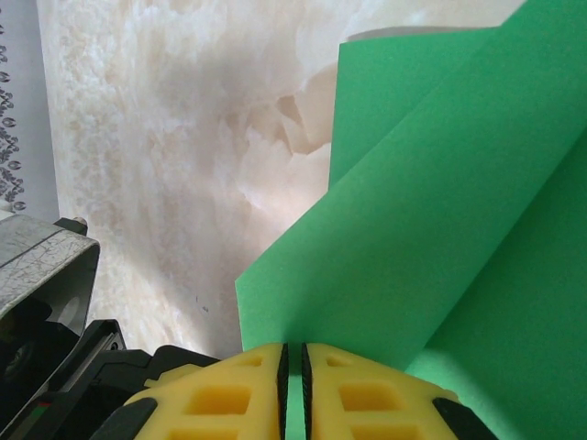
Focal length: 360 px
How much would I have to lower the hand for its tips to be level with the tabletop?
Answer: About 3.1 cm.
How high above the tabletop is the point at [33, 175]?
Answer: About 2.2 cm.
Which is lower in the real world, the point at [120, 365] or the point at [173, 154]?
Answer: The point at [173, 154].
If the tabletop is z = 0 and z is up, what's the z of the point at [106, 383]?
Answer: About 6.2 cm.
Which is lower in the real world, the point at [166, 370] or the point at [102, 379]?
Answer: The point at [166, 370].
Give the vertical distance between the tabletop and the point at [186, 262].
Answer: About 0.0 cm.
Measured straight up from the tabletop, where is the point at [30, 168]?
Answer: About 2.3 cm.
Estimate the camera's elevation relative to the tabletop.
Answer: About 8.8 cm.
